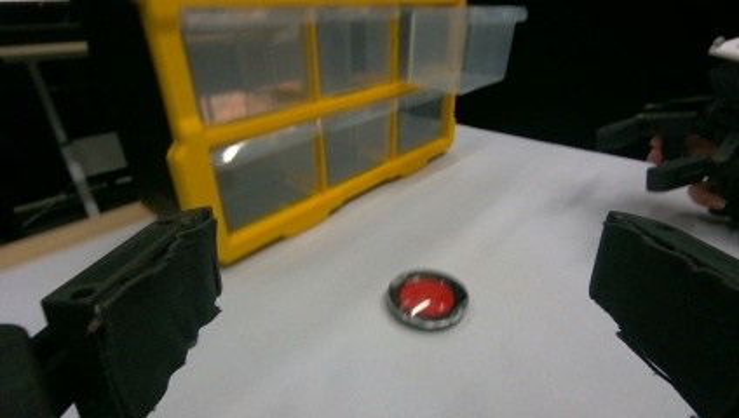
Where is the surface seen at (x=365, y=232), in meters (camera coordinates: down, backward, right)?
(0.023, -0.383, -0.005)

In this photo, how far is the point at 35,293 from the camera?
30.5cm

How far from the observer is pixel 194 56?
0.868 feet

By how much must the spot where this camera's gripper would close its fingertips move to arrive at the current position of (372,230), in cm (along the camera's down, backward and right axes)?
(1.4, -27.2, -0.7)

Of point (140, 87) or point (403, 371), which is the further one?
point (140, 87)

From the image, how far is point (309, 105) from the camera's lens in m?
0.35

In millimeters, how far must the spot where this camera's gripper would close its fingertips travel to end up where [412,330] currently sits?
175

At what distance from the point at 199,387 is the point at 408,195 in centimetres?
29.8

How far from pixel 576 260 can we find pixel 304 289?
242 millimetres

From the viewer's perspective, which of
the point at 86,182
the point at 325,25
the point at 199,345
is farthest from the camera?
the point at 86,182

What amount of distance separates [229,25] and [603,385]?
0.34 metres

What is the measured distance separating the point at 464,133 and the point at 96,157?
4.990ft

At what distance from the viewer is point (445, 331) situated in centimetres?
26.8

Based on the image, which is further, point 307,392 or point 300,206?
point 300,206

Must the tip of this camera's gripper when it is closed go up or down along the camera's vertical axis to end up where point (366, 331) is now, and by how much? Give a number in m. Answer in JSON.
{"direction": "down", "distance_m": 0.079}

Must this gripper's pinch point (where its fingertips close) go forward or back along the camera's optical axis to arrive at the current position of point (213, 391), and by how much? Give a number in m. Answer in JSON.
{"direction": "forward", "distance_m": 0.114}

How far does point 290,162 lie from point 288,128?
0.125 feet

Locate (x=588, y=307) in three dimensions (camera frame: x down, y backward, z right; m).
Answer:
(0.075, -0.287, 0.167)

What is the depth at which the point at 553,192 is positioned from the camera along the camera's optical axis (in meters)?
0.46

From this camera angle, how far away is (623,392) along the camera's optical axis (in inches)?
8.86

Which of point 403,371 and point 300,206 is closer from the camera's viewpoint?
point 403,371

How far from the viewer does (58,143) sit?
1.39 meters

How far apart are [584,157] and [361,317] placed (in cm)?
44.8

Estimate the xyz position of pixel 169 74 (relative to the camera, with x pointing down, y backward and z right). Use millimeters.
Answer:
(-90, -250, -133)

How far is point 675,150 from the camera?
36.5cm

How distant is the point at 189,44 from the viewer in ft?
0.85

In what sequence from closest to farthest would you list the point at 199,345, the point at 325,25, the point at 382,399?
the point at 382,399 < the point at 199,345 < the point at 325,25
